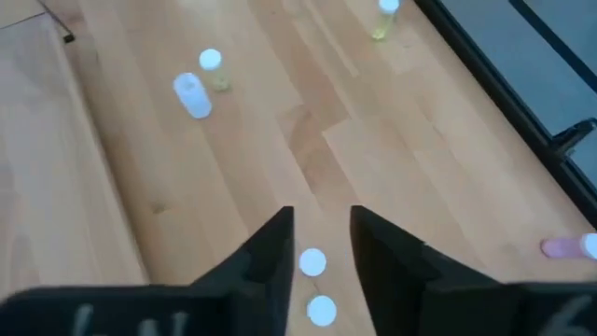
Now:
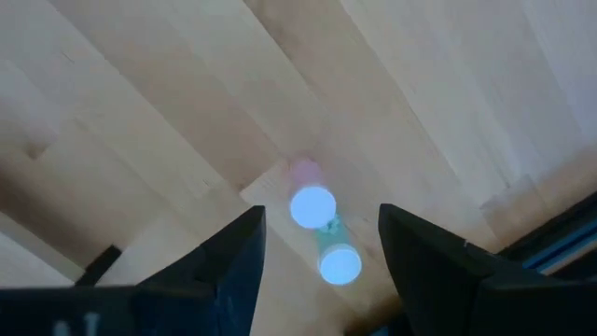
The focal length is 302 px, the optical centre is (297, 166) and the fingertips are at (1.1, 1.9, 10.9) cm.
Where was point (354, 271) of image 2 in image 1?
[332, 314]
